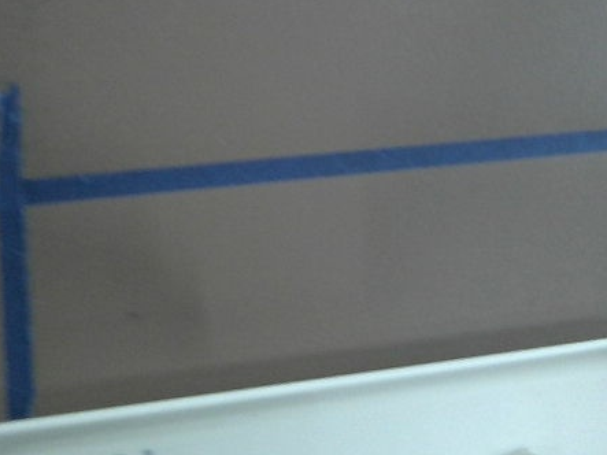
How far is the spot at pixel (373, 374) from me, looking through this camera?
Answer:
It's roughly 26.6 cm from the lens.
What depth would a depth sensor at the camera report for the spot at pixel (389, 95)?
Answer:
Estimated at 28.0 cm.
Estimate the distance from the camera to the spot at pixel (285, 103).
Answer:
Depth: 27.1 cm.
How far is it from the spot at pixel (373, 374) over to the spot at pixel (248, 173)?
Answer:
I get 9.9 cm.
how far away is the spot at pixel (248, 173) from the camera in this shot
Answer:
It's about 26.4 cm away.
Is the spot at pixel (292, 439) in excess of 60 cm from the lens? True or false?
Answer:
false
